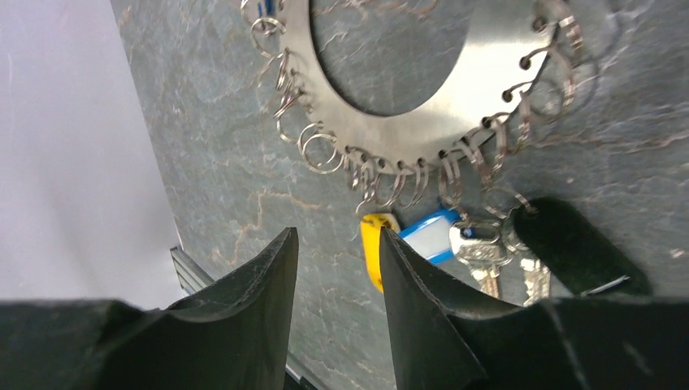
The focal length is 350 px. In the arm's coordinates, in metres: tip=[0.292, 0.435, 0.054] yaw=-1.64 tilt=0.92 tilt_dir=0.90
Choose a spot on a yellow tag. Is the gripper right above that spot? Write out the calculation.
Yellow tag: at (371, 235)
Where the gripper would land: (400, 207)
Offset right in the picture ~ -0.015 m
Offset up in the picture ~ -0.020 m
Picture right, in the arm's axes = (cos(yaw), sin(yaw)) = (cos(-1.64), sin(-1.64)) = (-0.069, -0.998)
Picture up, in the arm's axes = (-sin(yaw), cos(yaw)) = (0.998, -0.069)
Move = offset right * picture right + offset up * picture up = -0.015 * (-0.069, -0.998) + (-0.020) * (0.998, -0.069) = (-0.019, 0.016) m
Goal = tip + move = (0.292, 0.435) + (-0.019, 0.016) = (0.273, 0.451) m
Distance to move = sqrt((-0.019)**2 + 0.016**2) = 0.025 m
Lined up (within 0.02 m)? 0.025 >= 0.02, so no
